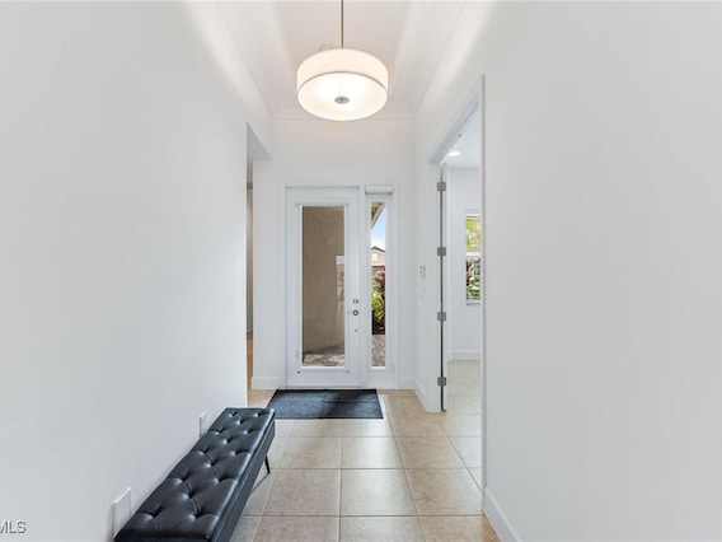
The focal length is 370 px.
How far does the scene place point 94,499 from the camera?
1235mm

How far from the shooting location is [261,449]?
6.94ft

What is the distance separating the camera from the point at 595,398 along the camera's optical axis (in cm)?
124

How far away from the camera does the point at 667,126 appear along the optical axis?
3.18ft

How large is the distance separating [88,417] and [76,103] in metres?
1.04

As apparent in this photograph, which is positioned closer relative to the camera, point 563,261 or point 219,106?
point 563,261

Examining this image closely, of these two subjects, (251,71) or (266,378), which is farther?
(266,378)

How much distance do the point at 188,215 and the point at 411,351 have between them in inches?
120

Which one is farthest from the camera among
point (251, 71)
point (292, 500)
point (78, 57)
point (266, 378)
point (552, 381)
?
point (266, 378)

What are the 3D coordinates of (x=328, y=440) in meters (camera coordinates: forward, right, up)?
(3.05, -0.27, -1.40)

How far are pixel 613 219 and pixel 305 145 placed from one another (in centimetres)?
368

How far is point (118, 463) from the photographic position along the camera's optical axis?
137 centimetres

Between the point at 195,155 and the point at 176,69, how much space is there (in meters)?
0.44

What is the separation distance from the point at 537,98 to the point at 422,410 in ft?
9.84

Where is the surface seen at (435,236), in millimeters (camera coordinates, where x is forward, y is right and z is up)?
(3733, 735, 350)

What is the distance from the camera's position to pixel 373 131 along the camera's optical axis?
432 centimetres

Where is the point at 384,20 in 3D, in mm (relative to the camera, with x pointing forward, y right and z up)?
(2850, 175, 1918)

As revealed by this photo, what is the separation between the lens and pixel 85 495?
1193 mm

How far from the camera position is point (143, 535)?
133 centimetres

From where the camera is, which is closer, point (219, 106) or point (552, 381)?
point (552, 381)

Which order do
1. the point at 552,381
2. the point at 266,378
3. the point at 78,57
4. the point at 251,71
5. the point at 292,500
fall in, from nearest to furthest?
the point at 78,57 → the point at 552,381 → the point at 292,500 → the point at 251,71 → the point at 266,378

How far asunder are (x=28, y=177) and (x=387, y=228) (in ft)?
12.0

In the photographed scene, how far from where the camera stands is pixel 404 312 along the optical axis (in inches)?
170
